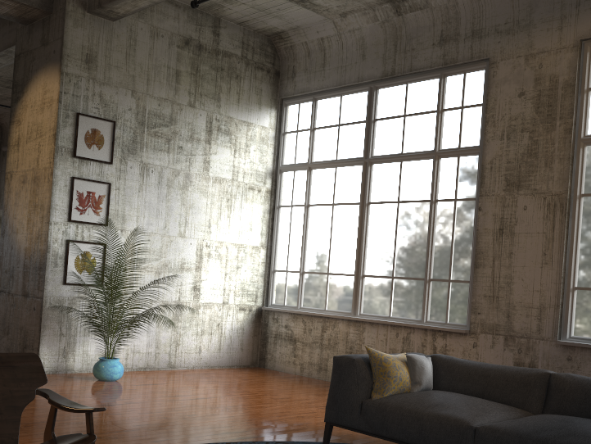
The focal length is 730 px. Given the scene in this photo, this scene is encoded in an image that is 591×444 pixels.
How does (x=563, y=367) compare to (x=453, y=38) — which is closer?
(x=563, y=367)

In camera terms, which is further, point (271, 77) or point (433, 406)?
point (271, 77)

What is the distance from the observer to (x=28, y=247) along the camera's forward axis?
31.4 feet

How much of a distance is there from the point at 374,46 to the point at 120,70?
3.56 meters

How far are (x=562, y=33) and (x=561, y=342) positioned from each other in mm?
3502

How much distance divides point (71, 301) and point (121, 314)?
87cm

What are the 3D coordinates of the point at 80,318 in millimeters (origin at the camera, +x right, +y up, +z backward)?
(-2824, -1263, -9444)

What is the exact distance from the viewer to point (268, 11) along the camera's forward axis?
35.2ft

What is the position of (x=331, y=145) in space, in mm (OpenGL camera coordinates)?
(536, 1146, -11061)

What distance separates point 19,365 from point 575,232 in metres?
6.07

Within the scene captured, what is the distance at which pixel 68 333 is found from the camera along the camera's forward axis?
367 inches

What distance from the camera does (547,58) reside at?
859cm

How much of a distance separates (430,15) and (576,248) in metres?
3.72

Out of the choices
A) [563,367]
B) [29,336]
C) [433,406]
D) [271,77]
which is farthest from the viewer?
[271,77]

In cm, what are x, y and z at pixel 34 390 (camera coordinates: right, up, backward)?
(-169, -109, -463)

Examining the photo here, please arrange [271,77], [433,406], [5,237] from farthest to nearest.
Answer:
[271,77], [5,237], [433,406]

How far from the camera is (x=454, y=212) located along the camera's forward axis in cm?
932

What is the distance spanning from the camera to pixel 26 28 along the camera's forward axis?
10251 mm

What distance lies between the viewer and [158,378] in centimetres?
950

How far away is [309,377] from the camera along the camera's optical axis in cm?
1072

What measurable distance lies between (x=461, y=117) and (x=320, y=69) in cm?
275

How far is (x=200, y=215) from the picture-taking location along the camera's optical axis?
10813 millimetres

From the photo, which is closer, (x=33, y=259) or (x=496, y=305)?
(x=496, y=305)
